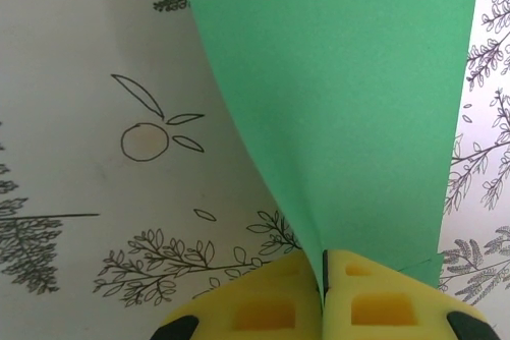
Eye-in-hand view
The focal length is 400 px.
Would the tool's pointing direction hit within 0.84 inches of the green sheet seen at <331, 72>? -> no
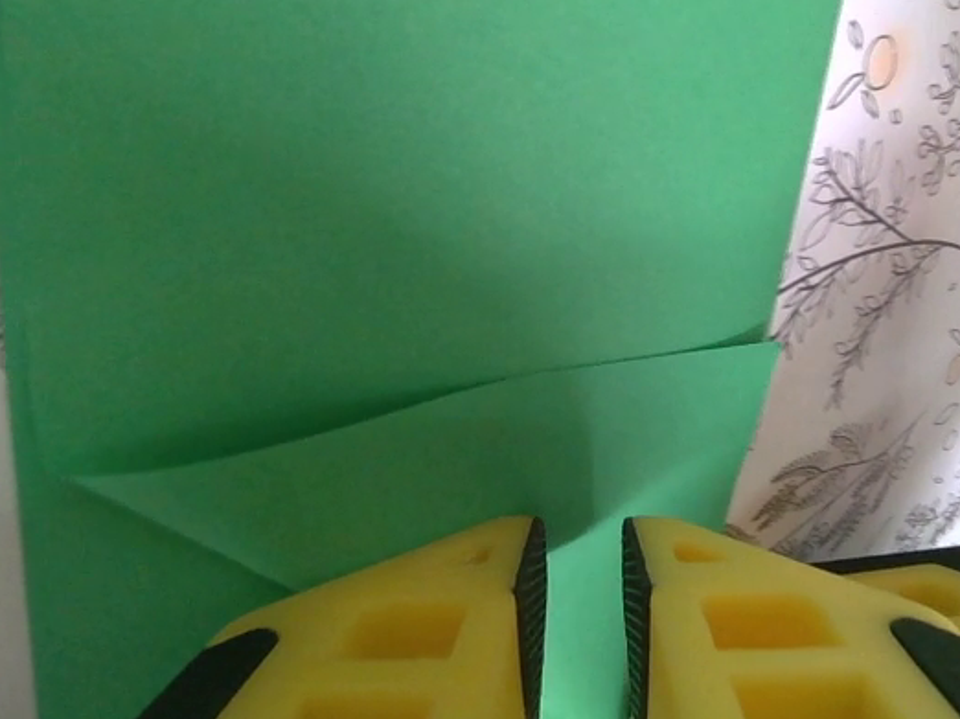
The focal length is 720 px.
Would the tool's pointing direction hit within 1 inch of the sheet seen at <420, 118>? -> no
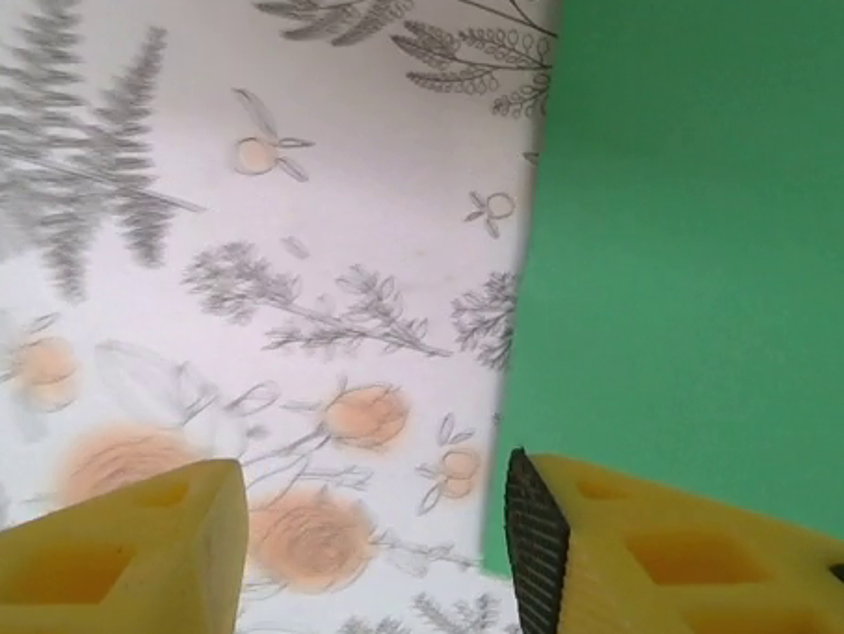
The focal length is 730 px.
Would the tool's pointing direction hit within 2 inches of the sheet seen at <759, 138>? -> no
